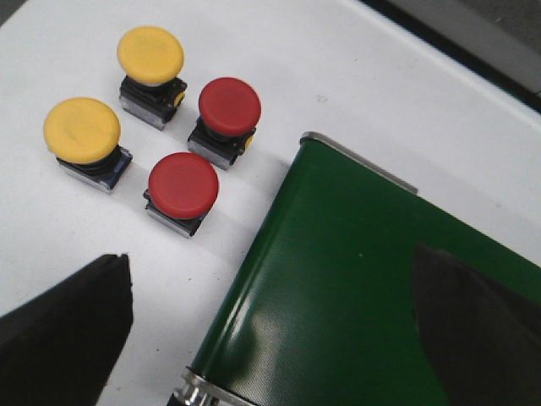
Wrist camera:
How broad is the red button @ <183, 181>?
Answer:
I'd put it at 3.7 centimetres.
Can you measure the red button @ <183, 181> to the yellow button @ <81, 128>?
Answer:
The distance is about 6.0 centimetres.
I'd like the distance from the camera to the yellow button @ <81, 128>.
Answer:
22.3 centimetres.
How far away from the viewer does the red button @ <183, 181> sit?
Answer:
22.6 centimetres, roughly.
